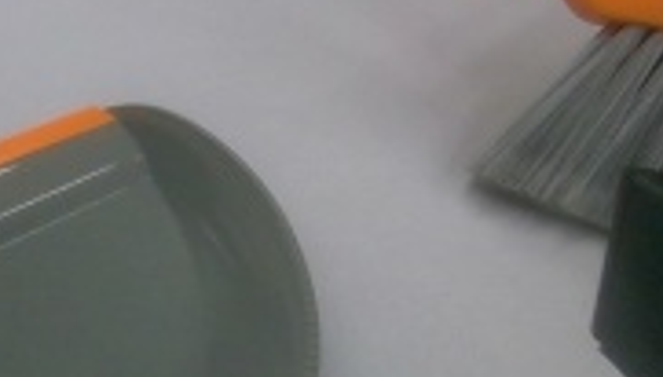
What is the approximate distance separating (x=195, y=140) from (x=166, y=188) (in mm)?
17

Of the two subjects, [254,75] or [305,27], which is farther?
[305,27]

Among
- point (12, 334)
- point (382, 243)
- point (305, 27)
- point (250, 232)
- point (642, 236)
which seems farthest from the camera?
point (305, 27)

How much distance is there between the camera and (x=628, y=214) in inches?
3.56

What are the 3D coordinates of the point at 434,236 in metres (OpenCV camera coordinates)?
(0.029, 0.014, 0.249)

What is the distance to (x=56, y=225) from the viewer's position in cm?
21.8

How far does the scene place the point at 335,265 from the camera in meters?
0.233

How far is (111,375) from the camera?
0.623 feet

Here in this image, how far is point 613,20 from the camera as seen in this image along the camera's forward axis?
0.259 m

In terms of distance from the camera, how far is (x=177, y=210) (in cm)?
22.9

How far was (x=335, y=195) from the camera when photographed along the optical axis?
25.4 centimetres

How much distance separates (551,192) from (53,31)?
0.186 m

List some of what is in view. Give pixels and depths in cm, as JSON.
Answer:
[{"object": "pan", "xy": [93, 320], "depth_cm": 19.9}]

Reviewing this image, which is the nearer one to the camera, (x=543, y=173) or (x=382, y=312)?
(x=382, y=312)

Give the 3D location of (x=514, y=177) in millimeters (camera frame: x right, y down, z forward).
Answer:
(55, -4, 263)

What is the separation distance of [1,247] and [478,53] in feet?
0.668

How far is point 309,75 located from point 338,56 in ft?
0.062

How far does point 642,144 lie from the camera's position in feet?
0.833
